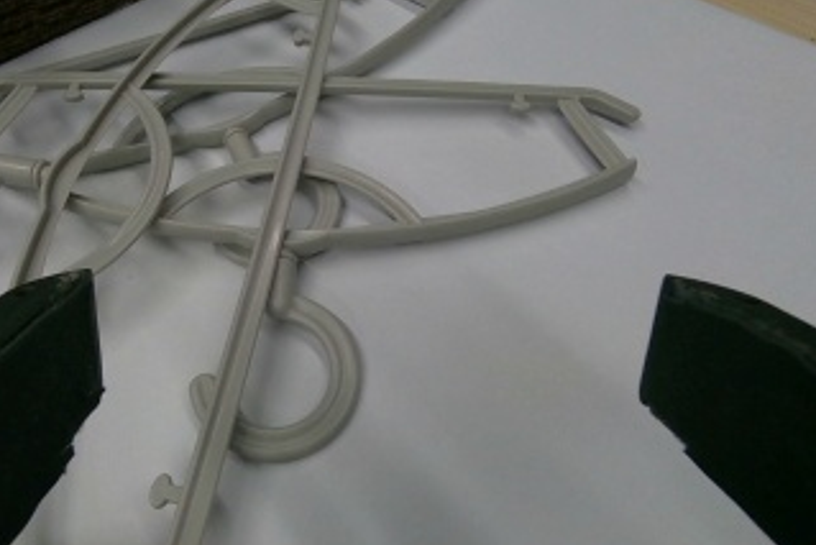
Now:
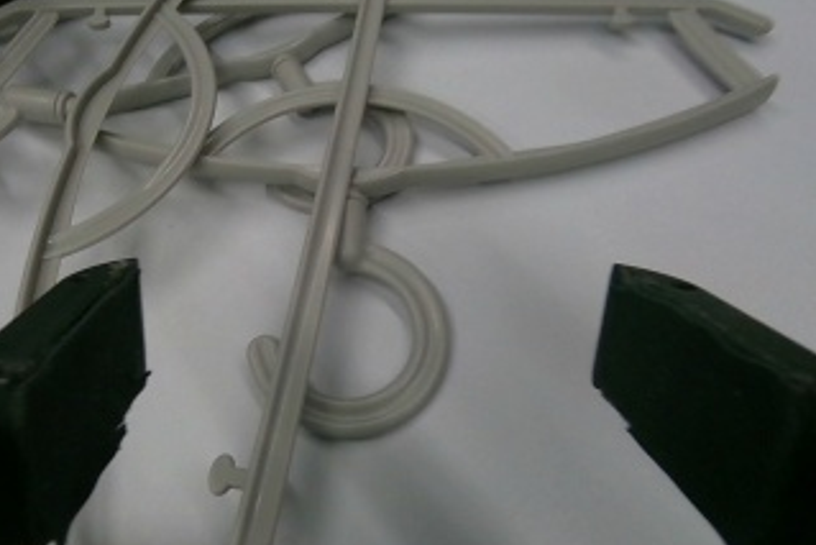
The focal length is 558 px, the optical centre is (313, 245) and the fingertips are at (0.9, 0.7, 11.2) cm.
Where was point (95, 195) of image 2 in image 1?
[66, 250]
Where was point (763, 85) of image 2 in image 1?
[627, 166]
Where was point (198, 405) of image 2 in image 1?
[143, 434]
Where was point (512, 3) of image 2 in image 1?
[429, 89]
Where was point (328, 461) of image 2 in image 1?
[251, 481]
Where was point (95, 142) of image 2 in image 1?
[67, 202]
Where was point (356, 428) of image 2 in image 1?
[277, 453]
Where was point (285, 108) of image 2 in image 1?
[232, 176]
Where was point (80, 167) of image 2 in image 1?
[52, 225]
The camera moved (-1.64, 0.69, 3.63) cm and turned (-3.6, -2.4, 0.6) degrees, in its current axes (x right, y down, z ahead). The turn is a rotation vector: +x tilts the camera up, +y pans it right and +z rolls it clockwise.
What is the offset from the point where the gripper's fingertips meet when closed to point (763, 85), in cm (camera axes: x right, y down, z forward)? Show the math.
Match in image 1: (627, 166)
Lens distortion: small
Corrected for the turn = (627, 166) rotated by (3.6, 2.4, -0.6) degrees = (661, 124)
Shift in x = 661 - 763 = -102 px
Pixels from centre = 661 - 313 = 348 px
Depth = (focal length * move right - pixels from centre * move ahead) / shift = (558 * (-1.64) - 348 * 3.63) / (-102) = (-915.12 - 1263.24) / (-102) = -2178.36 / (-102) = 21.4 cm
Right of the camera ~ 17.5 cm
Down from the camera ~ -6.2 cm
From the fingertips = (right, down, depth) - fingertips = (17.5, -6.2, 21.4) - (0.9, 0.7, 11.2) = (16.6, -6.9, 10.2) cm
Between the fingers? no
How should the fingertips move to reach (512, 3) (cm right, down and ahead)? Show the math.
Match in image 1: (429, 89)
Lens distortion: small
Corrected for the turn = (429, 89) rotated by (3.6, 2.4, -0.6) degrees = (454, 47)
Shift in x = 454 - 512 = -58 px
Pixels from centre = 454 - 313 = 141 px
Depth = (focal length * move right - pixels from centre * move ahead) / shift = (558 * (-1.64) - 141 * 3.63) / (-58) = (-915.12 - 511.83) / (-58) = -1426.95 / (-58) = 24.6 cm
Right of the camera = (x - centre x) * depth / focal length = (512 - 313) * 24.6 / 558 = 8.8 cm
Down from the camera = (y - centre y) * depth / focal length = (3 - 245) * 24.6 / 558 = -10.7 cm
From the fingertips = (right, down, depth) - fingertips = (8.8, -10.7, 24.6) - (0.9, 0.7, 11.2) = (7.9, -11.4, 13.4) cm
Between the fingers? no
